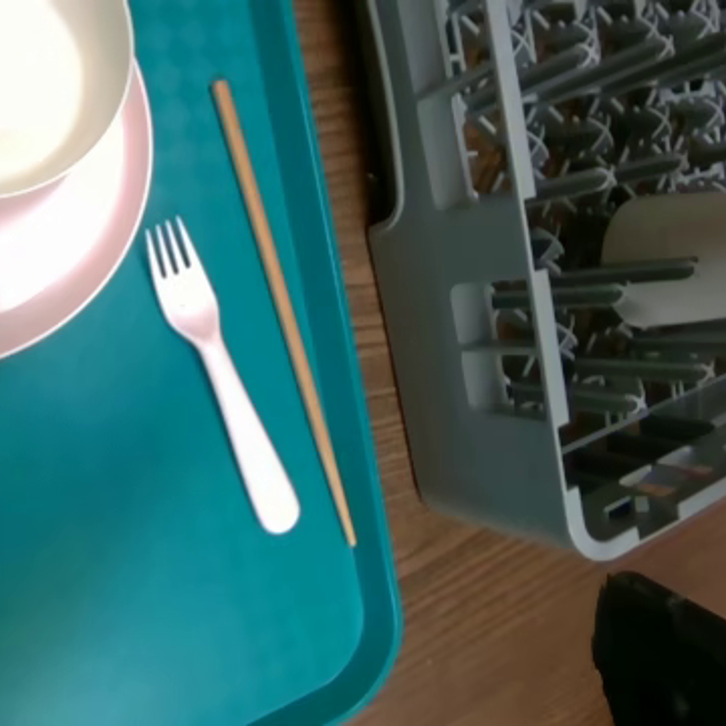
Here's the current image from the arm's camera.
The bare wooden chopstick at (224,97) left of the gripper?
yes

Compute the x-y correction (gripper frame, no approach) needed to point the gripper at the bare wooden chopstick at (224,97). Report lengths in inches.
1.1 to the left; 2.0 up

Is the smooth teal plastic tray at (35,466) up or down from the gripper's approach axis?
down

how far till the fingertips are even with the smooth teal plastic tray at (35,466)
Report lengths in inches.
6.4

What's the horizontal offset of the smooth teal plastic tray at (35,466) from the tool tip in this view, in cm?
10.8 to the left

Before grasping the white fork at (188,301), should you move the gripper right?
no

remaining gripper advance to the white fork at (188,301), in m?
0.210

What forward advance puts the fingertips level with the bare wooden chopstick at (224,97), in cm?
25.4

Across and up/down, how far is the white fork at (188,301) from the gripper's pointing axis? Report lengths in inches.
1.7 to the left; 1.3 down

